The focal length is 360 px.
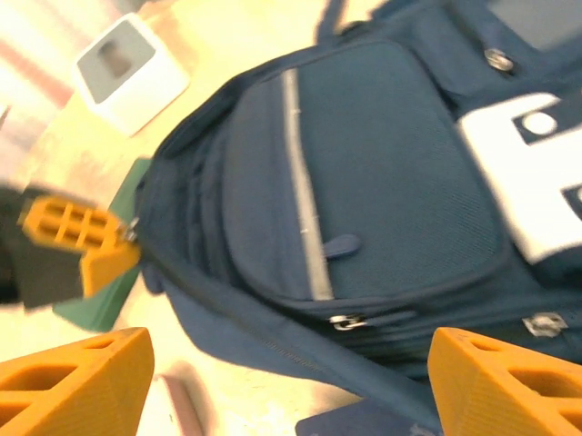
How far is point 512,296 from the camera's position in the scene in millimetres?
188

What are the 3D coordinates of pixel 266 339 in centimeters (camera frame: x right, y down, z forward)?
(-1.1, 6.2, 18.0)

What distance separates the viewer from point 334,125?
0.887ft

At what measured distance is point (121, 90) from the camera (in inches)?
18.01

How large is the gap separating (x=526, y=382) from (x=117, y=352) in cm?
8.6

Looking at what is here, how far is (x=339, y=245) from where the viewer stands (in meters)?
0.213

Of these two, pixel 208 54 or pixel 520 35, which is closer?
pixel 520 35

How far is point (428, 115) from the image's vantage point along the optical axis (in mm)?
245

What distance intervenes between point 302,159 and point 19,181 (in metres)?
0.560

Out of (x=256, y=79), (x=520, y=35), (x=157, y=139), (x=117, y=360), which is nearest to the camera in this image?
(x=117, y=360)

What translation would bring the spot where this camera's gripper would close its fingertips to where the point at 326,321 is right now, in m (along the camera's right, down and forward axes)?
(0.020, 0.025, 0.106)

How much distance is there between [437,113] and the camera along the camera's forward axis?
0.802 ft

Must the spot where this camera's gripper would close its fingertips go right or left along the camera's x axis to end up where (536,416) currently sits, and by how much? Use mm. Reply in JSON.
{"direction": "right", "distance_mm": 38}

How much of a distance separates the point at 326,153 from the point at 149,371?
19.4 centimetres

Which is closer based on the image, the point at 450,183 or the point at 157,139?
the point at 450,183

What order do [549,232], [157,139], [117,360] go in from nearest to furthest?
1. [117,360]
2. [549,232]
3. [157,139]

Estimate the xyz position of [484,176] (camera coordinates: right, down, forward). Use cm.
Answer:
(11.8, -2.4, 21.5)

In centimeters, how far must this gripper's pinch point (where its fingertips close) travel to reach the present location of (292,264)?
11.5

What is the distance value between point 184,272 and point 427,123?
0.185 meters

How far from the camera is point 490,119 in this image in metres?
0.235

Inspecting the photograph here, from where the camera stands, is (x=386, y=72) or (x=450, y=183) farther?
(x=386, y=72)

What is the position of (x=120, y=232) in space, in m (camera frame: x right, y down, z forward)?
(-0.108, 0.010, 0.229)

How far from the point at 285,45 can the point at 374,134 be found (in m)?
0.267

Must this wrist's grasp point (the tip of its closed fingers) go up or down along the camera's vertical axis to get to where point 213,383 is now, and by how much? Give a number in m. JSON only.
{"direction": "down", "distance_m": 0.104}

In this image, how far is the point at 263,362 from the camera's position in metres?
0.211

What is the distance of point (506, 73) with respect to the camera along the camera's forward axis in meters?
0.251
